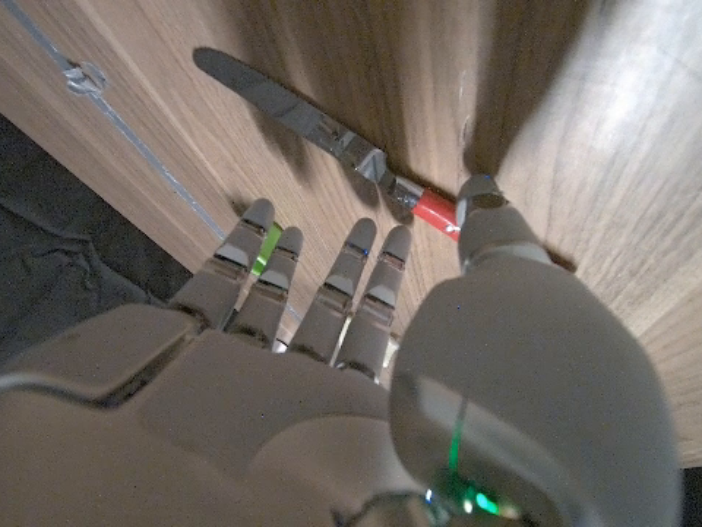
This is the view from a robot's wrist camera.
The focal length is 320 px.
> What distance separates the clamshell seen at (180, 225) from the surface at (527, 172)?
Not in this picture
> what is distance of the red handle to the camera
0.165 m
> Is a knife visible? Write 1 for yes and 0 for no.
1
